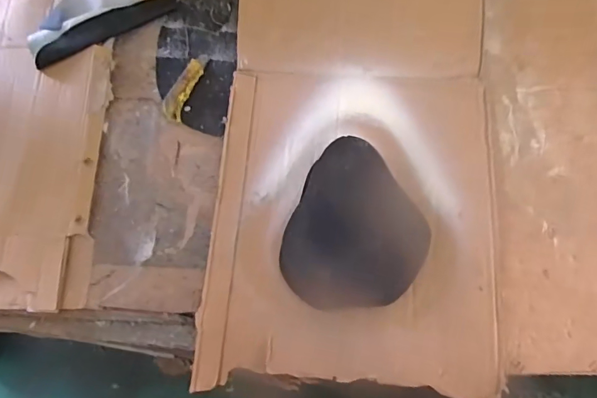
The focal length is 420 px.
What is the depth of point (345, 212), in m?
0.66
